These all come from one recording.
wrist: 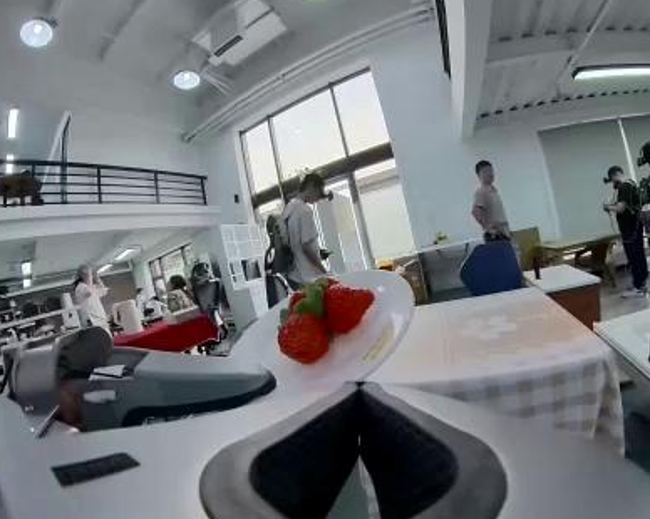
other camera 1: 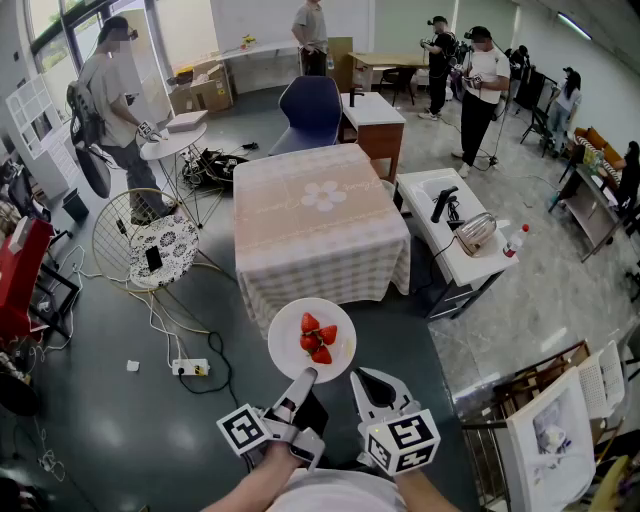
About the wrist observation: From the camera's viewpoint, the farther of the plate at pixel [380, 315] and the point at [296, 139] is the point at [296, 139].
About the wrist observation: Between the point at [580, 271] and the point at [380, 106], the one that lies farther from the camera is the point at [380, 106].
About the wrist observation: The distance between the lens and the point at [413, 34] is 3.5 meters.
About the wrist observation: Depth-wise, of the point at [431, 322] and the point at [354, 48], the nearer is the point at [431, 322].
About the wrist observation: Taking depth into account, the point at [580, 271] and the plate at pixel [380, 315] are 2.1 meters apart.
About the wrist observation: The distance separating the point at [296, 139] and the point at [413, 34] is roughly 3.1 meters.
